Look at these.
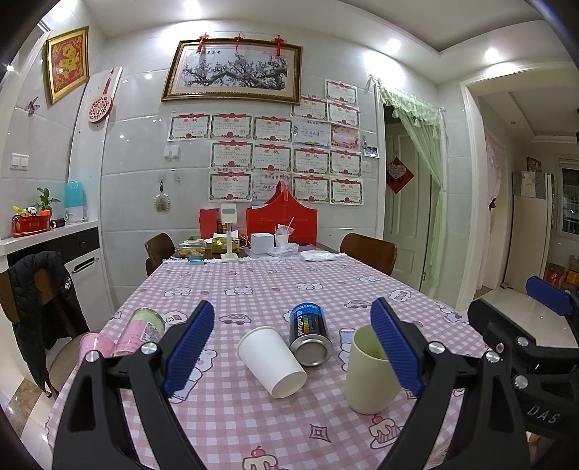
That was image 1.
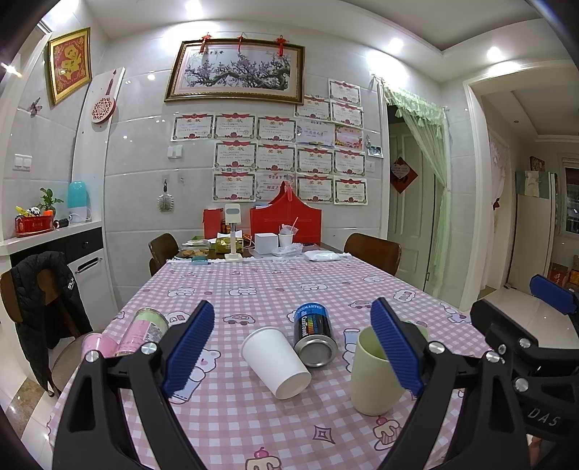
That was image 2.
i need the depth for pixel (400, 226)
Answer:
2333 millimeters
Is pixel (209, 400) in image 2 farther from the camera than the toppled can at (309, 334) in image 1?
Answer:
No
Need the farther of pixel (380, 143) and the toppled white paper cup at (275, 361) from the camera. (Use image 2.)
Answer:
Pixel (380, 143)
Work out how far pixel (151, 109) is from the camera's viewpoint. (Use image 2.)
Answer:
1100 millimeters
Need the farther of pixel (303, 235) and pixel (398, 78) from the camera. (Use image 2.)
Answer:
Pixel (398, 78)
